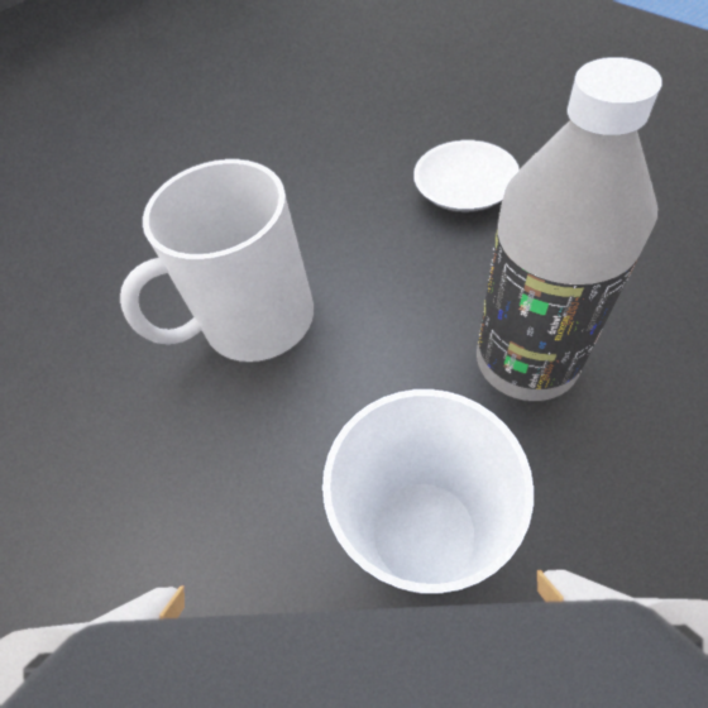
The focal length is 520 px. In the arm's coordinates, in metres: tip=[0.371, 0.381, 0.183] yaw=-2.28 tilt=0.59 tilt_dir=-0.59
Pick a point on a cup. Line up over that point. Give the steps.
Cup: at (427, 491)
Spot straight below the gripper: (386, 638)
Gap right in the picture ~ 0.030 m
Gap up in the picture ~ 0.076 m
Picture right, in the arm's axes = (cos(yaw), sin(yaw)) = (cos(-2.28), sin(-2.28)) = (-0.651, -0.759)
Picture up, in the arm's axes = (-sin(yaw), cos(yaw)) = (0.759, -0.651)
Move = gap right * picture right + gap up * picture up = 0.030 * (-0.651, -0.759) + 0.076 * (0.759, -0.651) = (0.038, -0.072) m
New position = tip + move = (0.371, 0.381) + (0.038, -0.072) = (0.409, 0.309) m
Length of the move = sqrt(0.038**2 + (-0.072)**2) = 0.081 m
Lined up before moving (within 0.02 m)? 0.081 >= 0.02, so no
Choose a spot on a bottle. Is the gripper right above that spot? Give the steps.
Bottle: at (569, 235)
Spot straight below the gripper: (386, 638)
Gap right in the picture ~ 0.096 m
Gap up in the picture ~ 0.137 m
Picture right, in the arm's axes = (cos(yaw), sin(yaw)) = (cos(-2.28), sin(-2.28)) = (-0.651, -0.759)
Picture up, in the arm's axes = (-sin(yaw), cos(yaw)) = (0.759, -0.651)
Move = gap right * picture right + gap up * picture up = 0.096 * (-0.651, -0.759) + 0.137 * (0.759, -0.651) = (0.041, -0.162) m
New position = tip + move = (0.371, 0.381) + (0.041, -0.162) = (0.412, 0.219) m
Length of the move = sqrt(0.041**2 + (-0.162)**2) = 0.167 m
Lined up (within 0.02 m)? 0.167 >= 0.02, so no
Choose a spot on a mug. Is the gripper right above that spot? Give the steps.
Mug: at (235, 283)
Spot straight below the gripper: (386, 638)
Gap right in the picture ~ -0.073 m
Gap up in the picture ~ 0.181 m
Picture right, in the arm's axes = (cos(yaw), sin(yaw)) = (cos(-2.28), sin(-2.28)) = (-0.651, -0.759)
Picture up, in the arm's axes = (-sin(yaw), cos(yaw)) = (0.759, -0.651)
Move = gap right * picture right + gap up * picture up = -0.073 * (-0.651, -0.759) + 0.181 * (0.759, -0.651) = (0.185, -0.062) m
New position = tip + move = (0.371, 0.381) + (0.185, -0.062) = (0.556, 0.319) m
Length of the move = sqrt(0.185**2 + (-0.062)**2) = 0.195 m
Lined up (within 0.02 m)? 0.195 >= 0.02, so no
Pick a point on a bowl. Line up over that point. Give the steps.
Bowl: at (465, 175)
Spot straight below the gripper: (386, 638)
Gap right in the picture ~ 0.095 m
Gap up in the picture ~ 0.353 m
Picture right, in the arm's axes = (cos(yaw), sin(yaw)) = (cos(-2.28), sin(-2.28)) = (-0.651, -0.759)
Picture up, in the arm's axes = (-sin(yaw), cos(yaw)) = (0.759, -0.651)
Move = gap right * picture right + gap up * picture up = 0.095 * (-0.651, -0.759) + 0.353 * (0.759, -0.651) = (0.206, -0.302) m
New position = tip + move = (0.371, 0.381) + (0.206, -0.302) = (0.577, 0.079) m
Length of the move = sqrt(0.206**2 + (-0.302)**2) = 0.366 m
Lined up before moving (within 0.02 m)? 0.366 >= 0.02, so no
